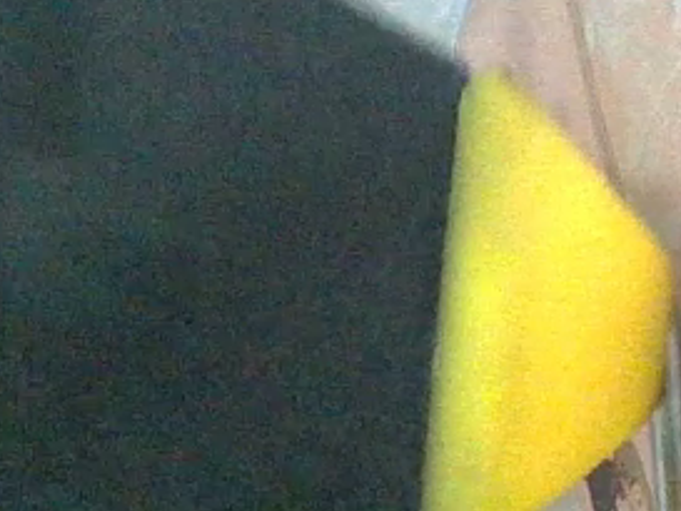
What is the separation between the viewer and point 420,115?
6.5cm

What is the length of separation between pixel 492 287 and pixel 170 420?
23 millimetres

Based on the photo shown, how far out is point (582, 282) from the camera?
73mm

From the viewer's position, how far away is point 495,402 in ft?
0.215

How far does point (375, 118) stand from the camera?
0.208 feet

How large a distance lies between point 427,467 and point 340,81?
0.085ft

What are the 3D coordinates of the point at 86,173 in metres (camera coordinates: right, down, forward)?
(-0.015, -0.005, 0.057)

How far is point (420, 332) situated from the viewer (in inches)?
2.54

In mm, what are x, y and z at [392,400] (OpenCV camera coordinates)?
(3, 10, 64)

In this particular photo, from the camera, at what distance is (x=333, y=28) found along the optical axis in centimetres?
6.3

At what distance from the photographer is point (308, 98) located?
6.2 centimetres

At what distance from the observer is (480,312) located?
65 millimetres

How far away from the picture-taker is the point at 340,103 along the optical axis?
63 mm

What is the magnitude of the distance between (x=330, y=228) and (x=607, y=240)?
0.026 m

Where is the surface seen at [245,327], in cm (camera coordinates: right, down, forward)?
(-0.6, 0.5, 6.0)

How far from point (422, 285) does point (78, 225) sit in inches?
0.87

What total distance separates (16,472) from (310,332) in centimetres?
2.0
